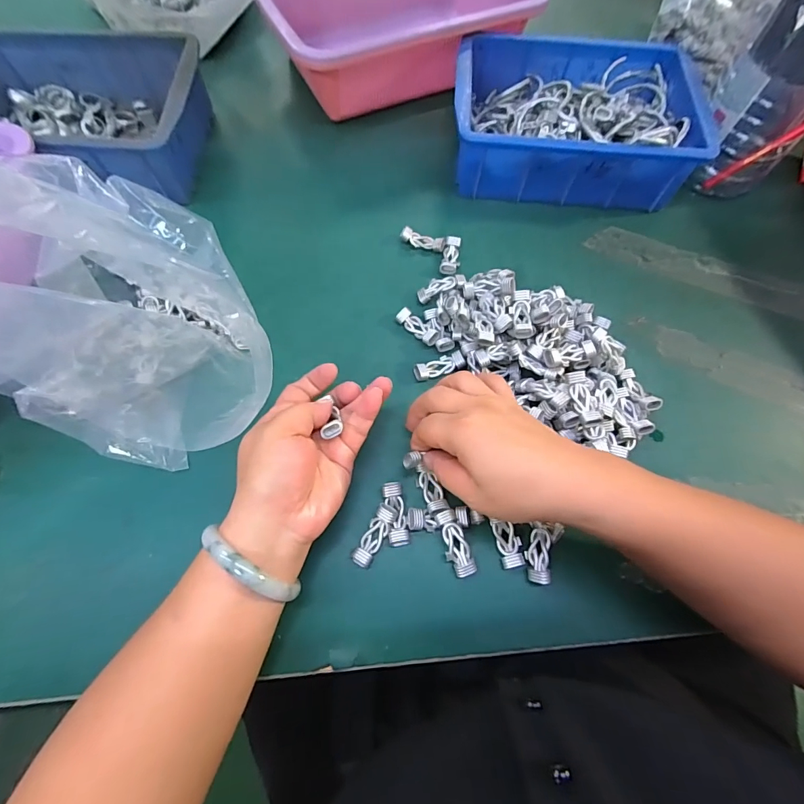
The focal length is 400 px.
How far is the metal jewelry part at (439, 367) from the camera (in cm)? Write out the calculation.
Opposite edges: (414, 376), (465, 358)
Actual span: about 4.6 cm
Span in the image = sqrt((465 - 414)^2 + (376 - 358)^2) = 54 px
Distance = focal length * actual span / span in the image = 400 * 4.6 / 54 = 34.1 cm
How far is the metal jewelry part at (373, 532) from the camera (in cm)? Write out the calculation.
Opposite edges: (391, 506), (358, 565)
Actual span: about 4.9 cm
Span in the image = sqrt((391 - 358)^2 + (565 - 506)^2) = 68 px
Distance = focal length * actual span / span in the image = 400 * 4.9 / 68 = 28.8 cm
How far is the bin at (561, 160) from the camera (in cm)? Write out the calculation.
Opposite edges: (455, 118), (718, 132)
Actual span: about 28.5 cm
Span in the image = sqrt((718 - 455)^2 + (132 - 118)^2) = 263 px
Distance = focal length * actual span / span in the image = 400 * 28.5 / 263 = 43.3 cm
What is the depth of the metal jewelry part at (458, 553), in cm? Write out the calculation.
Opposite edges: (447, 524), (467, 577)
Actual span: about 4.0 cm
Span in the image = sqrt((467 - 447)^2 + (577 - 524)^2) = 57 px
Distance = focal length * actual span / span in the image = 400 * 4.0 / 57 = 28.1 cm
